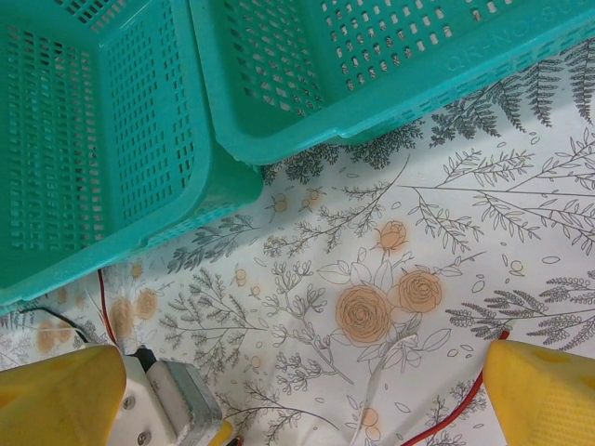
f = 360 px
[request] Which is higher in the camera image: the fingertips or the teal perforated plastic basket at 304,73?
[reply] The teal perforated plastic basket at 304,73.
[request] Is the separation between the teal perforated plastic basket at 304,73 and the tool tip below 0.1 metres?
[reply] No.
